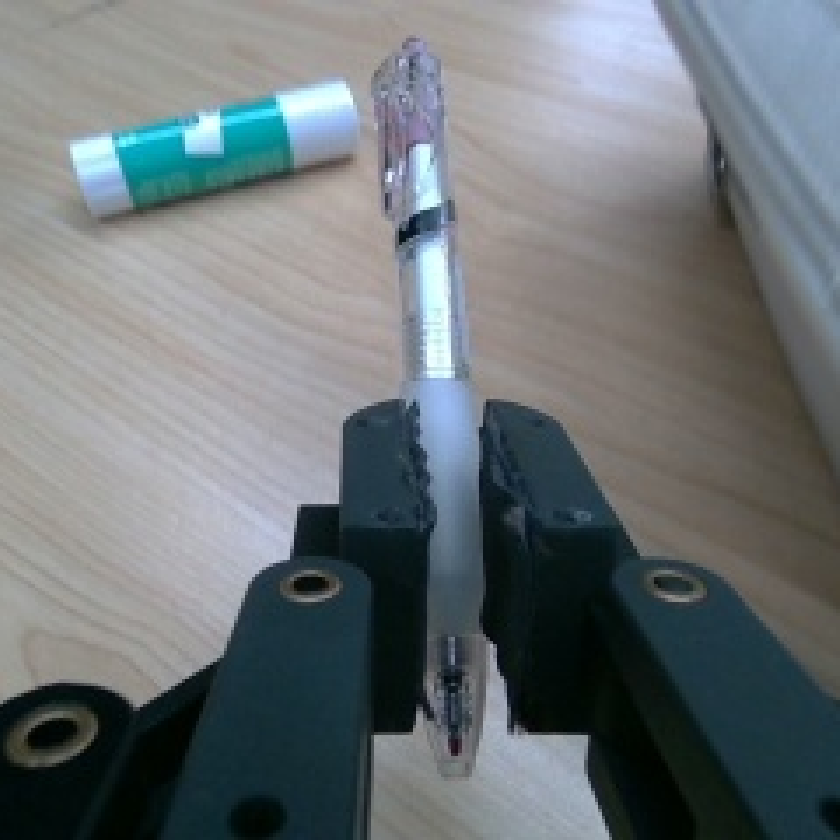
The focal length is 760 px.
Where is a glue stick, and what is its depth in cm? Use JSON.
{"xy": [176, 159], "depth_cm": 24.9}
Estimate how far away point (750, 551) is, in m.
0.17
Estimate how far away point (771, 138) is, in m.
0.13
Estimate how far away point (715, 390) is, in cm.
20.3
